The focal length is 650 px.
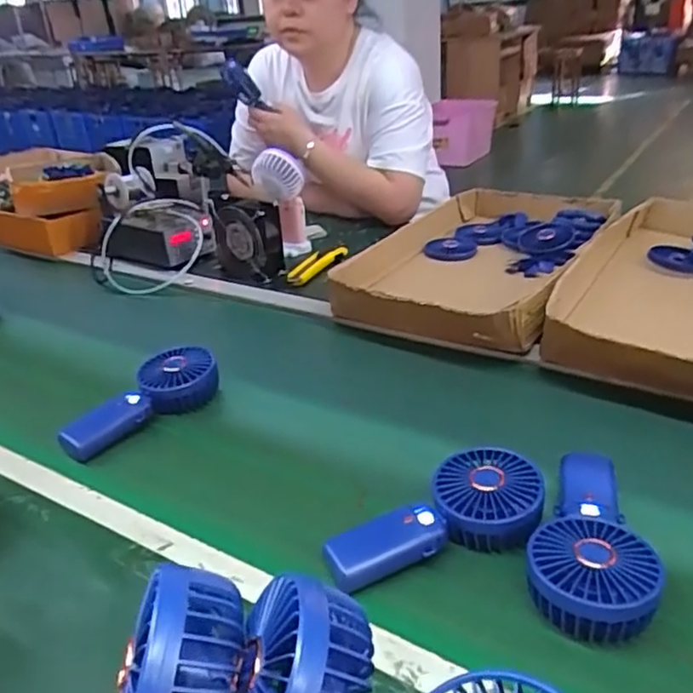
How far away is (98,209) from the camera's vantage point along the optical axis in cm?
116.6

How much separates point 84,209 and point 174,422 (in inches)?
25.25

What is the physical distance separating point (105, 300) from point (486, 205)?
69.4cm

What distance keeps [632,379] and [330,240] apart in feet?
2.04

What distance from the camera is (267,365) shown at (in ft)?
2.94

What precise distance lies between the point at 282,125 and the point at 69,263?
18.59 inches

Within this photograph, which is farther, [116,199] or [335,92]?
[335,92]

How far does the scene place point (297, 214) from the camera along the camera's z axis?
3.714ft

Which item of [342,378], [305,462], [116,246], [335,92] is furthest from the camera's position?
[335,92]

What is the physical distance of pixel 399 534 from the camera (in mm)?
501

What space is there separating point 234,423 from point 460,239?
577mm

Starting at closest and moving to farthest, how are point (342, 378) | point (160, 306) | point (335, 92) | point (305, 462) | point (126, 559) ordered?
point (126, 559) < point (305, 462) < point (342, 378) < point (160, 306) < point (335, 92)

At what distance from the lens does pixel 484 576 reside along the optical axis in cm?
48.7

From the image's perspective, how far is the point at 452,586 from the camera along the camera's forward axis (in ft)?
1.59

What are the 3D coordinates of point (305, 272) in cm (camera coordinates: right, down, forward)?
(-6.5, -11.7, 101.8)

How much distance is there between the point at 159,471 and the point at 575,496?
1.258ft

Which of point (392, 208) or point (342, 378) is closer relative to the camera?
point (342, 378)

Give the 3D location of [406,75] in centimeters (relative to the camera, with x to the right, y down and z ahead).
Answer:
(11.0, -49.7, 118.6)

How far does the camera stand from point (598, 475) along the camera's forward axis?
536 mm

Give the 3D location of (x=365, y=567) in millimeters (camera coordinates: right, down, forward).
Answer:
(14, 166, 486)

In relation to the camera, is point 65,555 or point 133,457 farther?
point 133,457

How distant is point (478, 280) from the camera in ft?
3.29

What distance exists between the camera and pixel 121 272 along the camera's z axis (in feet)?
3.59
